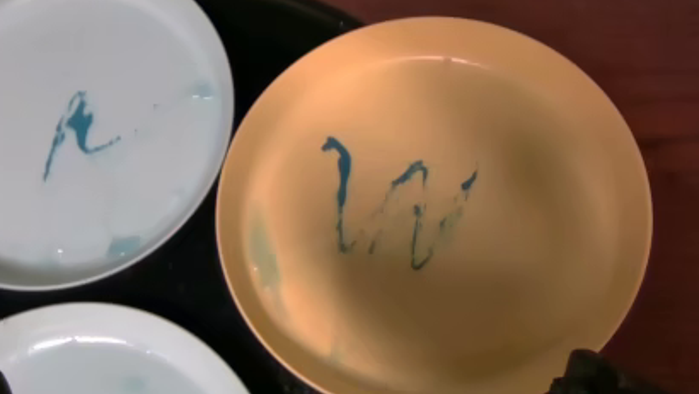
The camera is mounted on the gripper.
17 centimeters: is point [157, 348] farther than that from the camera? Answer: yes
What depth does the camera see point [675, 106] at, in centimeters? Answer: around 33.0 centimeters
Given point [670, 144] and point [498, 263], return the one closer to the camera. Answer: point [498, 263]
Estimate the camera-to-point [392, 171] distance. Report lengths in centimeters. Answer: around 27.6 centimeters
